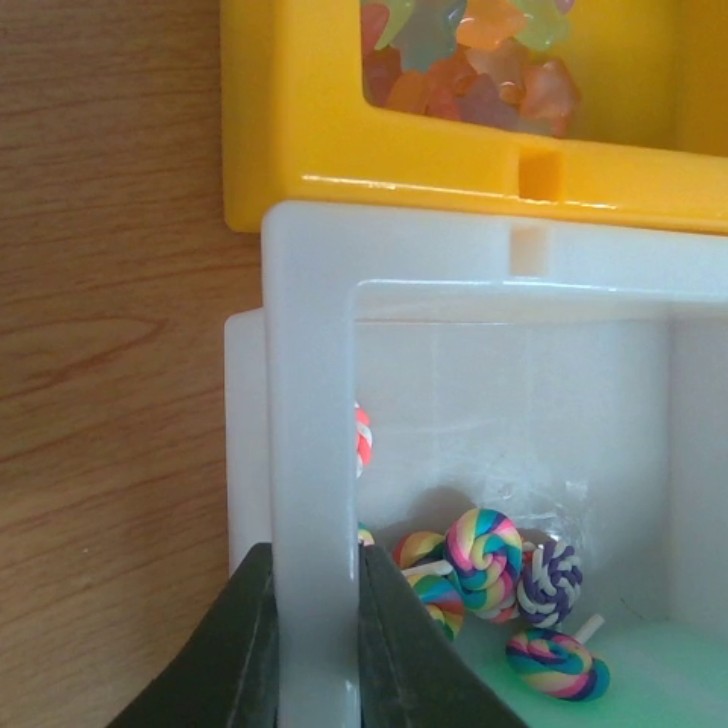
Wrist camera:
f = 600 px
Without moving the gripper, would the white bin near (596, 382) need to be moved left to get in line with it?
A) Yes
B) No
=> A
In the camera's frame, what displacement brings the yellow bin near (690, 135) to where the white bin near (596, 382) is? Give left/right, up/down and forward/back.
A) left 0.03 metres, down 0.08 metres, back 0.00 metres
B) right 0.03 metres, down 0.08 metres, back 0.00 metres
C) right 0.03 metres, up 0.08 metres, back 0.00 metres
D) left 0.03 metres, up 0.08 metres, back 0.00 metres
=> A
